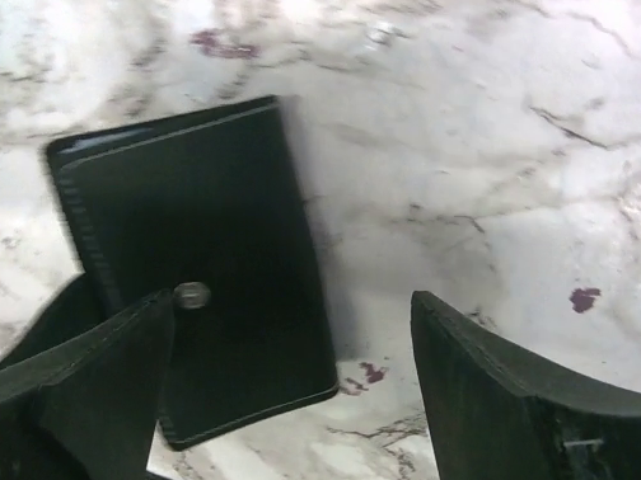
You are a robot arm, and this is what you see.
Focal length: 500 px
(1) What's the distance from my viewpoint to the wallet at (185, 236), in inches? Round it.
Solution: 6 in.
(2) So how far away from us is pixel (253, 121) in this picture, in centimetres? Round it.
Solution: Somewhere near 15 cm.
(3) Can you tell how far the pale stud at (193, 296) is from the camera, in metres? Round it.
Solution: I'd estimate 0.16 m.
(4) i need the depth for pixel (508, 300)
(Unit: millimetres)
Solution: Approximately 167 mm.
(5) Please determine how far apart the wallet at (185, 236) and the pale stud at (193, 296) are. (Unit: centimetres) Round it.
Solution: Estimated: 2 cm.
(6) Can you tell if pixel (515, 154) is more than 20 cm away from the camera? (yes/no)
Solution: No.
